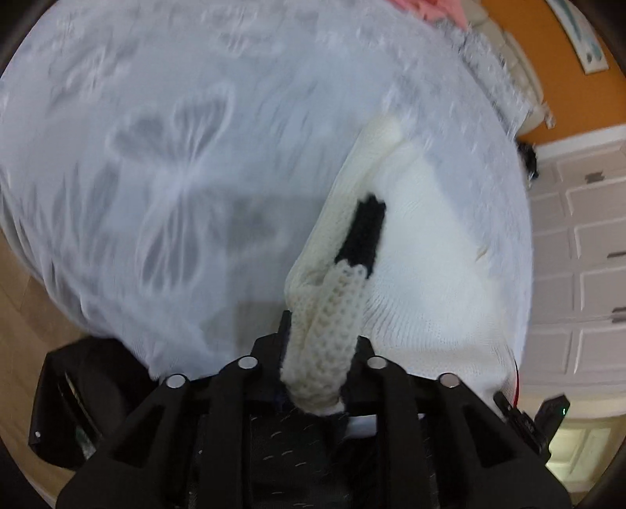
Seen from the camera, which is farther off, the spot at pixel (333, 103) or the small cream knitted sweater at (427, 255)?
The small cream knitted sweater at (427, 255)
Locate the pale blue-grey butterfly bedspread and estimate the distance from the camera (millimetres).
(176, 165), 137 millimetres
